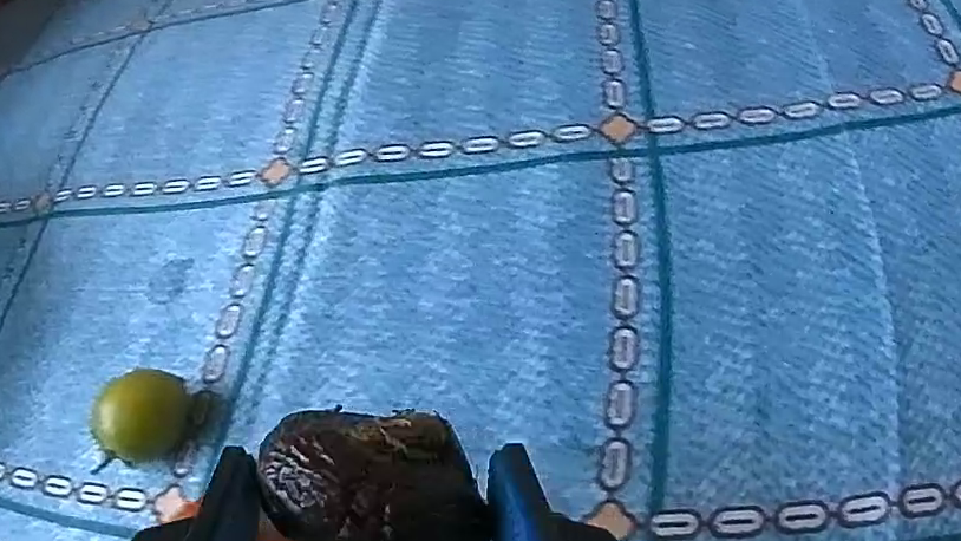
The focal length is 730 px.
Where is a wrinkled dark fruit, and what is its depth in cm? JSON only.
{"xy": [383, 500], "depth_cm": 10.5}
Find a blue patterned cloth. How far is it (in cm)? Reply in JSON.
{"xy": [875, 243], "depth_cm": 16.9}
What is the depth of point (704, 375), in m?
0.173
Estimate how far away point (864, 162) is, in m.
0.183
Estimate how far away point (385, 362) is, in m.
0.211
